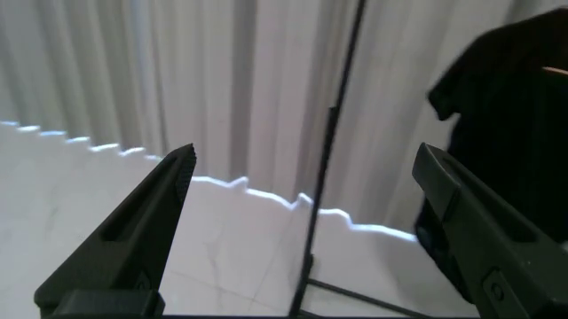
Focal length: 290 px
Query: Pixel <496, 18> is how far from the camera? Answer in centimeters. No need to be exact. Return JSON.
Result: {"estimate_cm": 87}
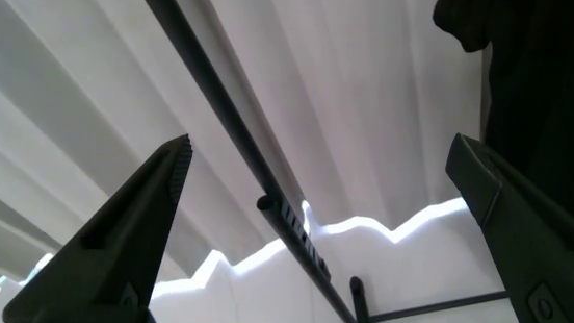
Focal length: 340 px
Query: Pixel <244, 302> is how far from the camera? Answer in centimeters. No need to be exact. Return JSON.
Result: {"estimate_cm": 112}
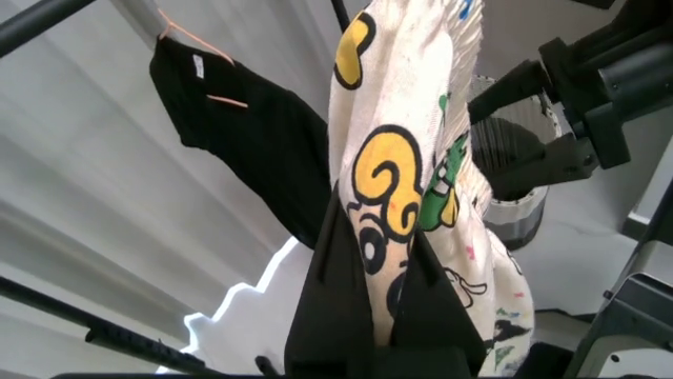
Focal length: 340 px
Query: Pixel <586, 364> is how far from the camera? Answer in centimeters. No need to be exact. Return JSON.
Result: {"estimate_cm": 37}
